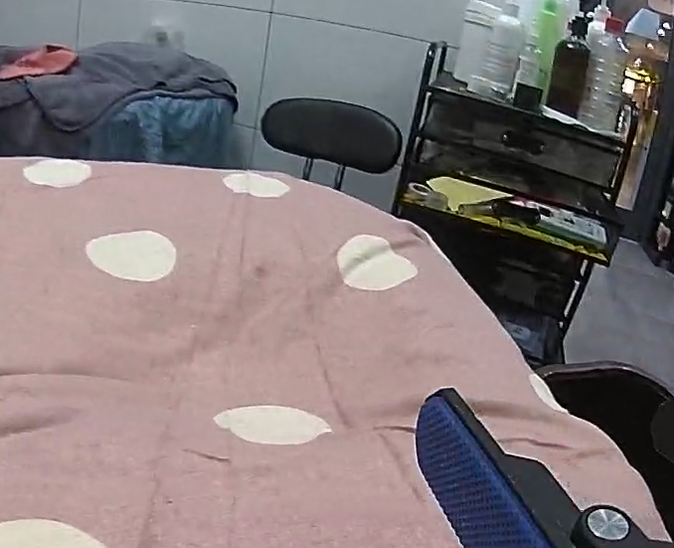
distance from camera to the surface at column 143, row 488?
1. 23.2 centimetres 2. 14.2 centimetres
1
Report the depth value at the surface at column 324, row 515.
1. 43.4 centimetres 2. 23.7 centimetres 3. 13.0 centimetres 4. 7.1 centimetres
2
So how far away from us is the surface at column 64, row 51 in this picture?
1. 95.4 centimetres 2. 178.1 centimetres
1
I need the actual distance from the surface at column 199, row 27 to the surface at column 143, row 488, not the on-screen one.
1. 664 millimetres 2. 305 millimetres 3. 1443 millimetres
3
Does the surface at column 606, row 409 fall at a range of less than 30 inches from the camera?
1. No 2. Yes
2
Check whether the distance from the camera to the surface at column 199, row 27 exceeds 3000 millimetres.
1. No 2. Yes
1
